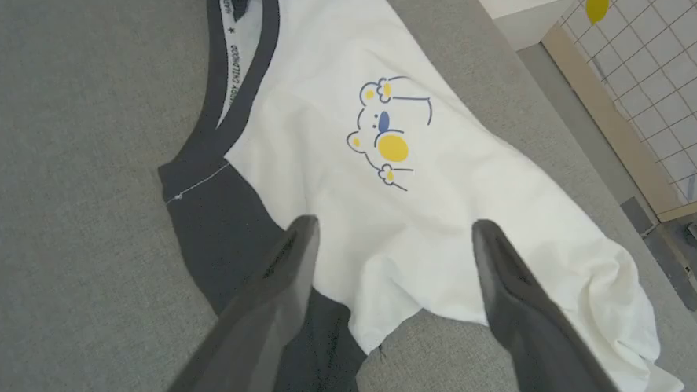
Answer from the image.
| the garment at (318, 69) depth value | 0.291 m |
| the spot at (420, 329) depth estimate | 0.266 m |
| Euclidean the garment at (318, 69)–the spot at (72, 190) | 0.184 m |
